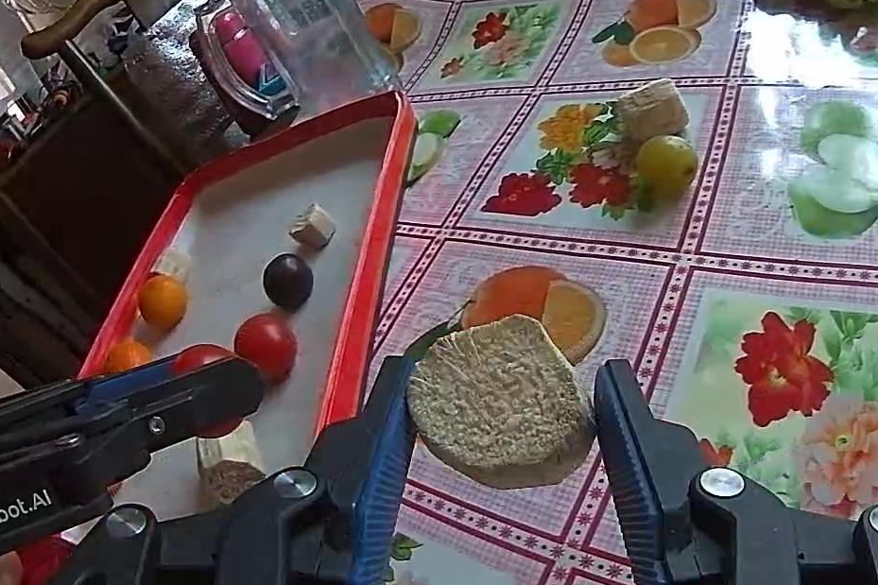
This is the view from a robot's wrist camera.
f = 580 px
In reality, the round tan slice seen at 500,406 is 3.3 centimetres wide.
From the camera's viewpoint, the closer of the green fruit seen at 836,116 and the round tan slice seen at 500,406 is the round tan slice.
